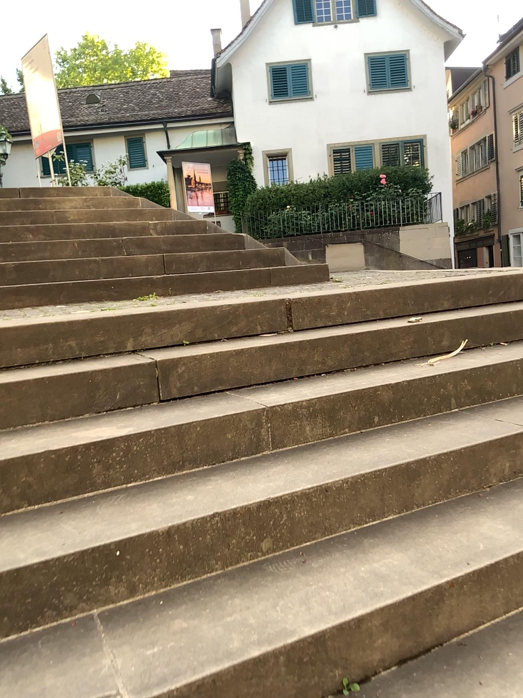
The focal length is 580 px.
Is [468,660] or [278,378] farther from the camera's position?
[278,378]

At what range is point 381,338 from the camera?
243 cm

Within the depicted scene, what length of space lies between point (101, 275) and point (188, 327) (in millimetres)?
1695

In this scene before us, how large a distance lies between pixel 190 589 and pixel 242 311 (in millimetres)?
1348

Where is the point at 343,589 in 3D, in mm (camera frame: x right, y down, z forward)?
(181, 541, 1268)

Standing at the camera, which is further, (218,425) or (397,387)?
(397,387)

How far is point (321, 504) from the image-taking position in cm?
152

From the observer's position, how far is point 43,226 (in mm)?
4512

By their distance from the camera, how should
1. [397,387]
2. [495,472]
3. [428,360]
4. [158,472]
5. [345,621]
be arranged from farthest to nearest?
[428,360] > [397,387] > [495,472] > [158,472] > [345,621]

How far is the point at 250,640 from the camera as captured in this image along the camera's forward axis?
43.5 inches

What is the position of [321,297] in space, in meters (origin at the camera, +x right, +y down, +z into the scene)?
(0.28, -0.20, 2.69)

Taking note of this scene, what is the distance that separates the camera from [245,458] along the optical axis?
5.77ft

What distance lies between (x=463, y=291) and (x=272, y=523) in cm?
187

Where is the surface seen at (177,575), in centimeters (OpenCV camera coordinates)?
(-19, 55, 135)

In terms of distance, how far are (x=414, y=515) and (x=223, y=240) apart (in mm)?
3452

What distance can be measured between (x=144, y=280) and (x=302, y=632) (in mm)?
3028

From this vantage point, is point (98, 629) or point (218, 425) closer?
point (98, 629)

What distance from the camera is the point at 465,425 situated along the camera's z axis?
195 cm

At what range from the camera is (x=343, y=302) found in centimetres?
268

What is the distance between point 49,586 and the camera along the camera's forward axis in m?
1.23

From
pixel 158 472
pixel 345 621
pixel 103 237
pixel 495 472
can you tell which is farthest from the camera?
pixel 103 237

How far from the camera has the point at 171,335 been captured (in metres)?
2.29

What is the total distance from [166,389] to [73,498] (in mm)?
559
